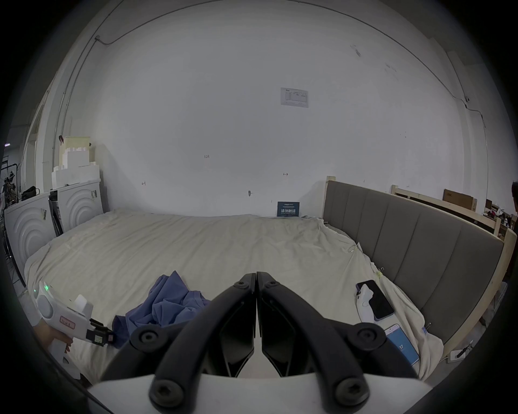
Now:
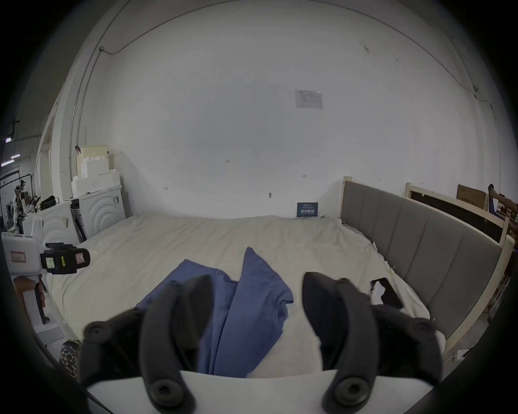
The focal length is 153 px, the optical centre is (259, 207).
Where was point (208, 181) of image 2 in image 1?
[186, 176]
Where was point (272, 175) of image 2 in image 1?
[252, 172]
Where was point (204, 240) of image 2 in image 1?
[176, 237]
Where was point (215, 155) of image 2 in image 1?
[194, 150]
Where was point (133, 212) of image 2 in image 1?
[111, 207]
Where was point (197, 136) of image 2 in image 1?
[178, 130]
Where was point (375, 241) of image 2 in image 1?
[360, 242]
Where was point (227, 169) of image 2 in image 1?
[206, 164]
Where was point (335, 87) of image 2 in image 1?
[322, 86]
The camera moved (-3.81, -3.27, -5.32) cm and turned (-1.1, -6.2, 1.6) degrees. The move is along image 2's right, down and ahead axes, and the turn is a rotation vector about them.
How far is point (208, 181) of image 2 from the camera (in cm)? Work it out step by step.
Match in image 1: (186, 176)
Lens distortion: too large to triangulate
Estimated depth ≈ 123.0 cm
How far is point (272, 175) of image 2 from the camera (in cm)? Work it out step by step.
Match in image 1: (252, 172)
Lens distortion: small
With the camera's turn undone = (252, 172) rotated by (1.1, 6.2, -1.6) degrees = (268, 169)
Parallax in y = 169 - 175 = -6 px, too small to triangulate
Estimated depth ≈ 117.6 cm
